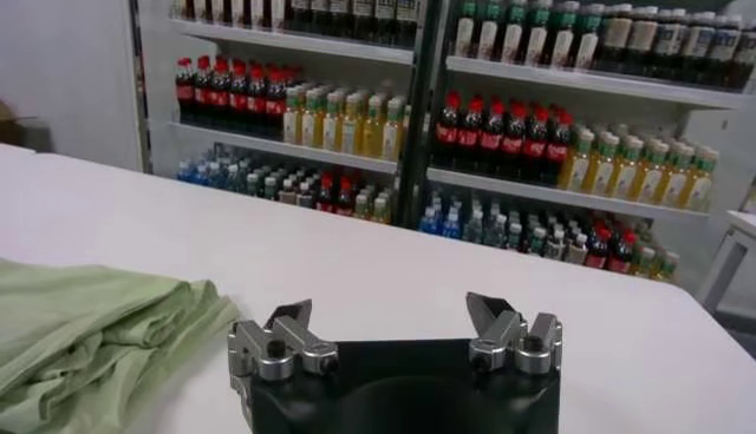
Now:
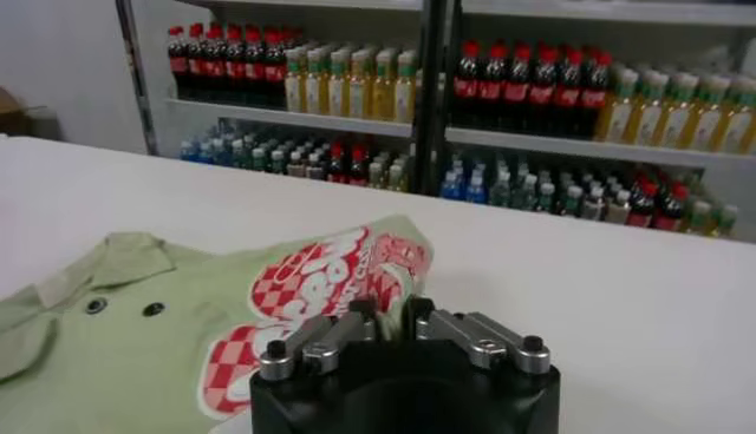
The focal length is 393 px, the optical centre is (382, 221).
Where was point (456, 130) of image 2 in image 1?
[437, 170]
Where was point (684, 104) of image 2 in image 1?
[632, 162]
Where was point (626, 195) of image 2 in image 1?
[584, 238]
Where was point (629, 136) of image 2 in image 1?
[586, 186]
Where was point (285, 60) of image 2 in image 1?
[285, 97]
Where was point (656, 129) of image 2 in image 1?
[609, 182]
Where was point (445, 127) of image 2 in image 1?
[427, 167]
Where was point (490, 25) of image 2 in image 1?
[471, 80]
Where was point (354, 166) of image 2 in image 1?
[342, 197]
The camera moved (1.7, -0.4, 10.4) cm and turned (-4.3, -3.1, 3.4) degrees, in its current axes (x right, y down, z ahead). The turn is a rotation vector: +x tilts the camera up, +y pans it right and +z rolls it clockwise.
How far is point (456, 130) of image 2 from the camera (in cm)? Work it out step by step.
Match in image 1: (437, 170)
Lens distortion: small
Corrected for the turn = (437, 170) rotated by (4.3, 3.1, -3.4) degrees = (456, 135)
Parallax in y = 135 − 130 = 5 px, too small to triangulate
Depth ≈ 117.4 cm
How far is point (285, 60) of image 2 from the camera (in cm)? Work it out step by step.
Match in image 1: (285, 97)
Lens distortion: small
Corrected for the turn = (285, 97) rotated by (4.3, 3.1, -3.4) degrees = (297, 71)
Parallax in x = 297 − 285 = 12 px
Pixels from centre = 297 − 382 = -85 px
Depth = (focal length × move right − pixels from centre × move ahead) / parallax = (393 × 1.7 − (-85) × 10.4) / 12 = (668.1 − (-884)) / 12 = 1552.1 / 12 = 129.3 cm
